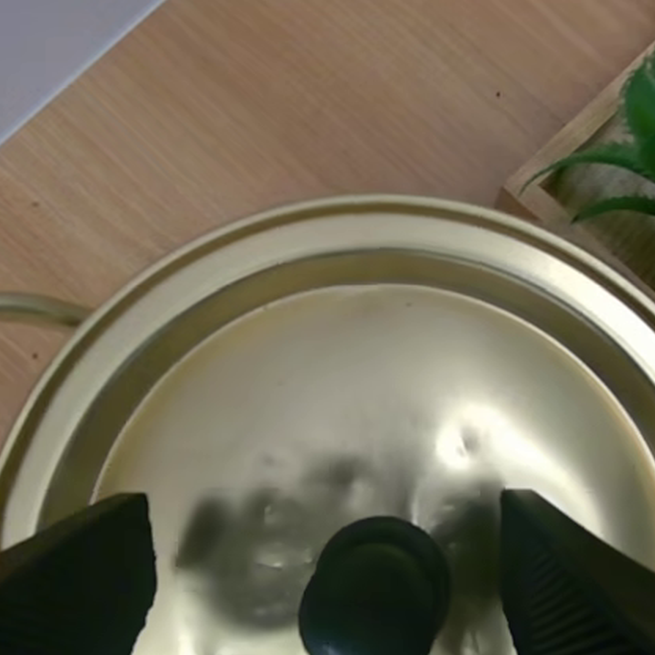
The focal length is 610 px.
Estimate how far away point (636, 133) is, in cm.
15.1
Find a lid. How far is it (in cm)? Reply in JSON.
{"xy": [333, 364], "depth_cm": 13.8}
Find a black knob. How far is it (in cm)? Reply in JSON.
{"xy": [373, 605], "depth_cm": 10.1}
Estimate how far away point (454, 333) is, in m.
0.139
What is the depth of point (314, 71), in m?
0.225
